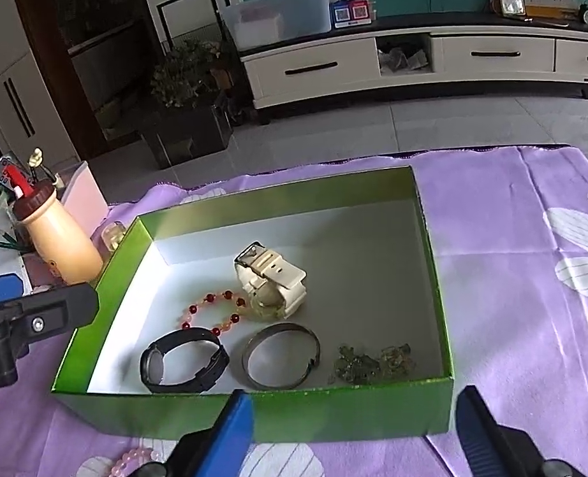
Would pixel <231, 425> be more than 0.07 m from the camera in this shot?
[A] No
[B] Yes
B
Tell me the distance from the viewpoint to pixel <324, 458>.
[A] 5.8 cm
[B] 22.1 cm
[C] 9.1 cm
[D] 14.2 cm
B
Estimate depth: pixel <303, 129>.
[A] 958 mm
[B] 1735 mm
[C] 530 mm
B
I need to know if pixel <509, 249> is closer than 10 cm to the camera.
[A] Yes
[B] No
B
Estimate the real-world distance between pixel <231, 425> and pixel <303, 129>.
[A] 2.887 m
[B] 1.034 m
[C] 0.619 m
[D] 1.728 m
D
